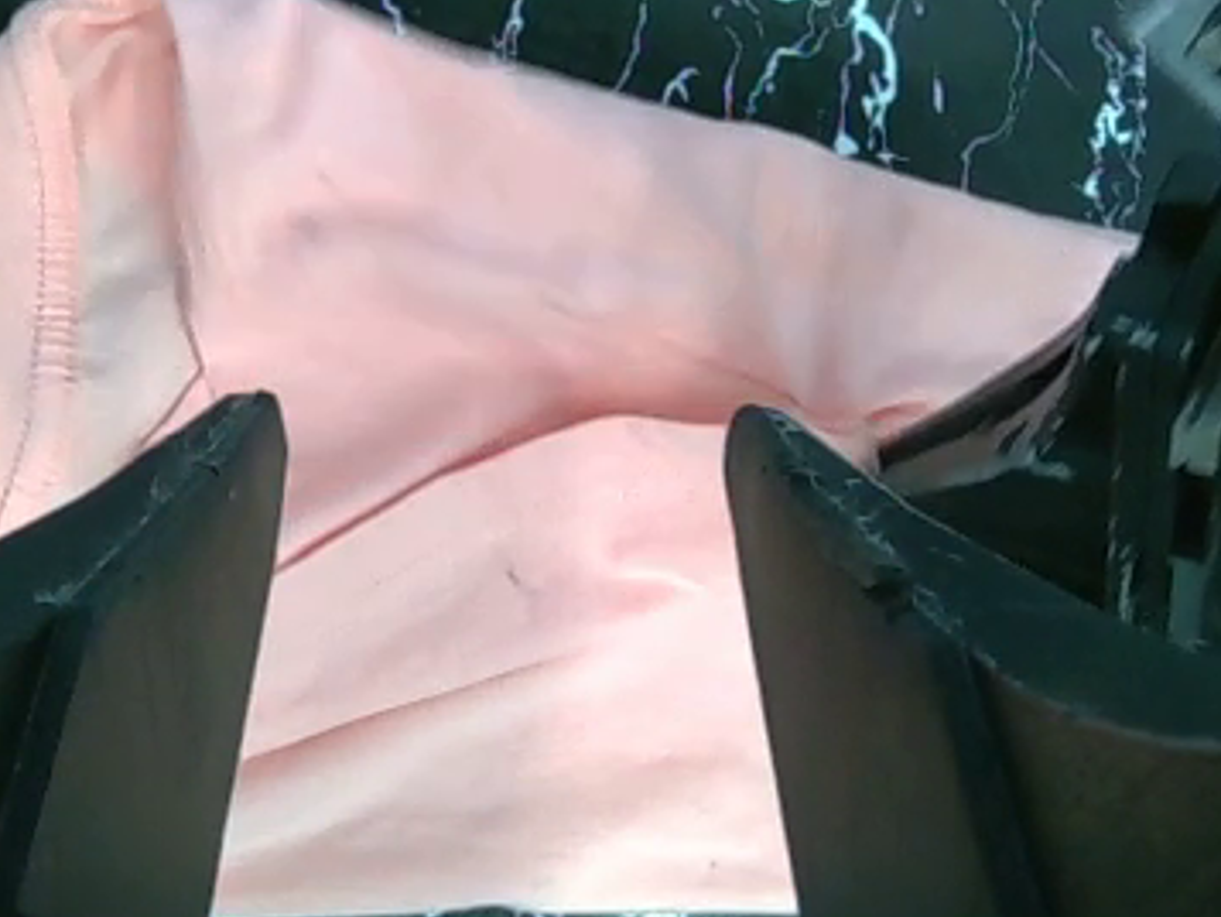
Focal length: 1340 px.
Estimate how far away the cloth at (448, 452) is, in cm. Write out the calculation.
Physical span ≈ 21.3 cm
Opposite edges: (313, 914), (558, 80)
Span in pixels = √((558 − 313)² + (914 − 80)²) = 869 px
Depth = focal length × physical span / span in pixels = 1340 × 21.3 / 869 = 32.8 cm
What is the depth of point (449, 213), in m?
0.332
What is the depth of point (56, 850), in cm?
7.8
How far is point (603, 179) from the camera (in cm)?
34.4
